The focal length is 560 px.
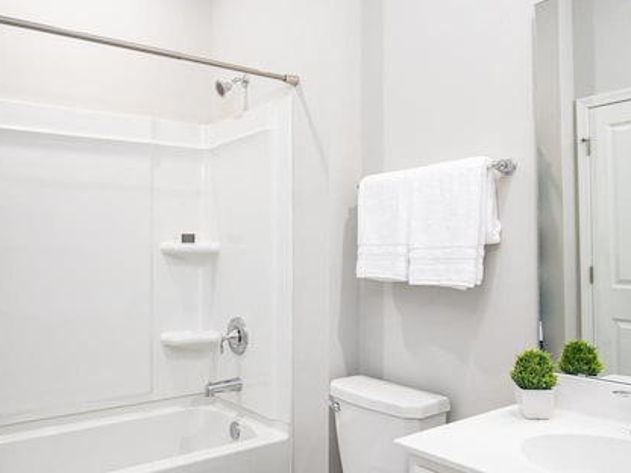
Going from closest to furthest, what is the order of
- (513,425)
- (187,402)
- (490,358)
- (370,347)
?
(513,425) < (490,358) < (370,347) < (187,402)

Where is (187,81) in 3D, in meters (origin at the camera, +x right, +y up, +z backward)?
(-0.68, 0.83, -3.10)

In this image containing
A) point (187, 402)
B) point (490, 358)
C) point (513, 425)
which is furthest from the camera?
point (187, 402)

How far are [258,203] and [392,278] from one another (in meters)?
0.80

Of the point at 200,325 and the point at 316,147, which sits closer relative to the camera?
the point at 316,147

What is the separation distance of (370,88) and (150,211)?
126cm

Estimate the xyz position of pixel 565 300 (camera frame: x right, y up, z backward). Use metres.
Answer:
(0.73, -0.19, -1.59)

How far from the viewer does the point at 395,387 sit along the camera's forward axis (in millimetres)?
2029

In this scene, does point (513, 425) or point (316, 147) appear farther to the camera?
point (316, 147)

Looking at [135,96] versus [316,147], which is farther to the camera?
[135,96]

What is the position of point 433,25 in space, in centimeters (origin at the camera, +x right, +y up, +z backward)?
(43, 77, -208)

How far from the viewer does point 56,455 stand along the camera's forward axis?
246 centimetres

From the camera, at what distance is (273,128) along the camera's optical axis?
2409 millimetres

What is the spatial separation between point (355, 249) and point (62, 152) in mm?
1419

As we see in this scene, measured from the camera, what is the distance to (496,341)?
5.86 ft

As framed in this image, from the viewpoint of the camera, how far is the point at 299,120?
2.30 metres

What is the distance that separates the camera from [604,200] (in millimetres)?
1528

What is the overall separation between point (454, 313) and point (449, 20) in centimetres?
104

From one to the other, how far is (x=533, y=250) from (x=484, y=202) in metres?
0.21

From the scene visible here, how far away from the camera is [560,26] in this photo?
5.45 ft

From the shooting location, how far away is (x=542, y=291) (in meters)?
1.65

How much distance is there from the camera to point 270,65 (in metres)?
2.60

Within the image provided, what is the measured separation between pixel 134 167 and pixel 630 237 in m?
2.21
